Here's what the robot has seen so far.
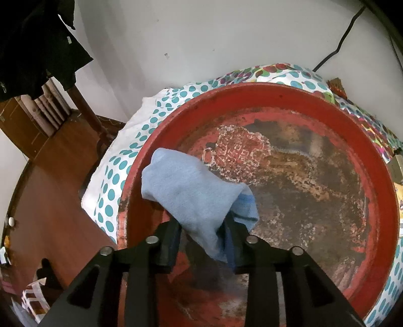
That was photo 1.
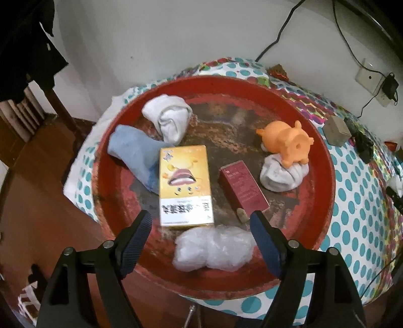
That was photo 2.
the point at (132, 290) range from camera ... 23.3 in.
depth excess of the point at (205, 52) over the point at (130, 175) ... 6.7 in.
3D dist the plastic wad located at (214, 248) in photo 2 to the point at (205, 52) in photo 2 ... 19.0 in.
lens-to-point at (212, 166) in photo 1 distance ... 6.4 in.
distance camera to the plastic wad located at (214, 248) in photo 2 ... 4.7 in.
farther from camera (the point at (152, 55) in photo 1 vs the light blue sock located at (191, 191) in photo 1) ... The point at (152, 55) in photo 1.
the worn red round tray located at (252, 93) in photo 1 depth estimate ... 7.3 in.
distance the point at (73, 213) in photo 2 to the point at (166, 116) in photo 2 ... 42.4 in.
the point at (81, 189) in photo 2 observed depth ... 12.4 in.
